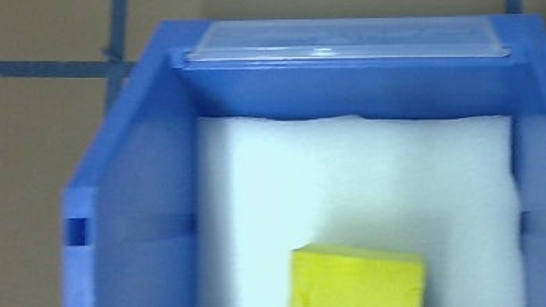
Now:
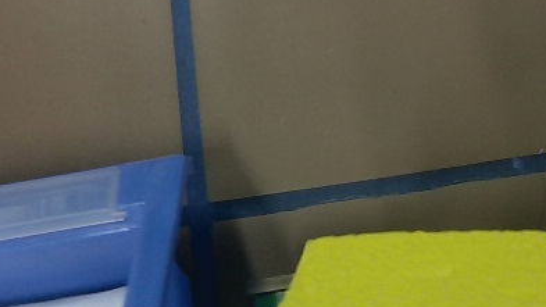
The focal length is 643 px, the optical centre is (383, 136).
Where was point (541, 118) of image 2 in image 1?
out of view
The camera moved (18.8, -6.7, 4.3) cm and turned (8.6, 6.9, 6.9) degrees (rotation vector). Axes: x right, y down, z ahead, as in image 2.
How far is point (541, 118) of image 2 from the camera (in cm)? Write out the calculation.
Match in image 1: out of view, so can't triangulate
Depth ≈ 32.7 cm
